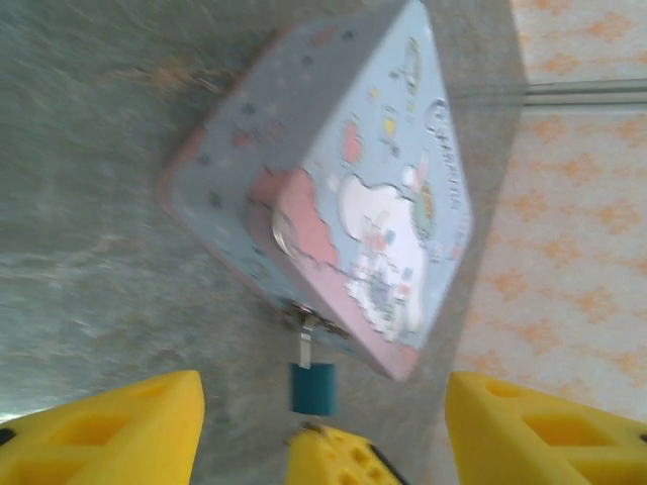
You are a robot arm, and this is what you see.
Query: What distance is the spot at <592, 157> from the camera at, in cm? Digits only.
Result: 64.8
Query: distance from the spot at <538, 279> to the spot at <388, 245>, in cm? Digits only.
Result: 56.6
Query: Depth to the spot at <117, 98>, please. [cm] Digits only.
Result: 15.2
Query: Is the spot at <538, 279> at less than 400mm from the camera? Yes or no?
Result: no
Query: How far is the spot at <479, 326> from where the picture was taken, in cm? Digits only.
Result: 67.9
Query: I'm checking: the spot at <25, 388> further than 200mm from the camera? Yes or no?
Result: no
